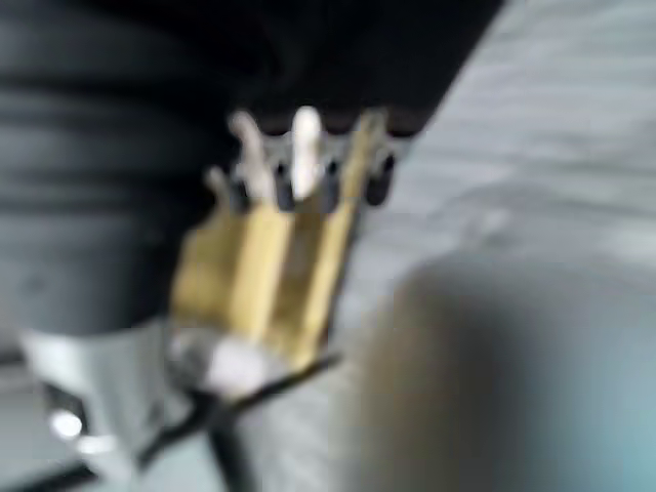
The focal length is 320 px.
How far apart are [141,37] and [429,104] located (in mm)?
80

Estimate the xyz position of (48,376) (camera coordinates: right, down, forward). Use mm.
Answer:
(-149, 65, 183)

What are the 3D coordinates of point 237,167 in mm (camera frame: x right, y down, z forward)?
(-40, -49, 170)

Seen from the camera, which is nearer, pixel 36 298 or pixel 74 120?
pixel 74 120

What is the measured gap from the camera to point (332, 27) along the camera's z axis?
0.246 ft

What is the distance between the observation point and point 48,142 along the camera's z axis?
0.101m

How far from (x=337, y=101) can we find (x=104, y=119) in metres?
0.072

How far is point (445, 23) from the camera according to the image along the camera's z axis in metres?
0.082

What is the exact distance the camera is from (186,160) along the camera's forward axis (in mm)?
122

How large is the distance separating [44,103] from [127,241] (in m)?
0.055

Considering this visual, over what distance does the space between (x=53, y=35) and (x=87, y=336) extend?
141 mm

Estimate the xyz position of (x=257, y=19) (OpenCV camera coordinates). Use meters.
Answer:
(-0.013, -0.058, 0.077)

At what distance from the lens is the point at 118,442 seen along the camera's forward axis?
0.228 m

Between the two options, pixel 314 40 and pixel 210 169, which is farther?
pixel 210 169

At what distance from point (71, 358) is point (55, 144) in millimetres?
128

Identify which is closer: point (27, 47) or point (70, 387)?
point (27, 47)

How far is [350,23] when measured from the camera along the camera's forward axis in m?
0.076

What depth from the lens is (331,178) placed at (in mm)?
134

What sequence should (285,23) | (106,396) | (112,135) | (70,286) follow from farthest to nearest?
(106,396), (70,286), (112,135), (285,23)

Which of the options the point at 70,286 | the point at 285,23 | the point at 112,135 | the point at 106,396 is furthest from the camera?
the point at 106,396

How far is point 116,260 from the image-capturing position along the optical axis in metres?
0.141

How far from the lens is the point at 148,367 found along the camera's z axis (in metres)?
0.210

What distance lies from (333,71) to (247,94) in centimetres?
2.6
